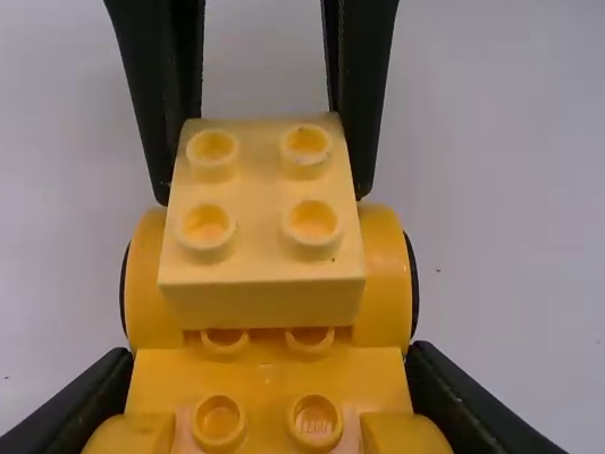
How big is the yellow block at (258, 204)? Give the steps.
Physical span ~ 4.0 cm
Endpoints: (256, 120), (262, 327)
Span in the image = sqrt((262 - 256)**2 + (327 - 120)**2) = 207 px
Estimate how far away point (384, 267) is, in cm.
8.7
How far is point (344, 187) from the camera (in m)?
0.078
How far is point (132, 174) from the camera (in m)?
0.151
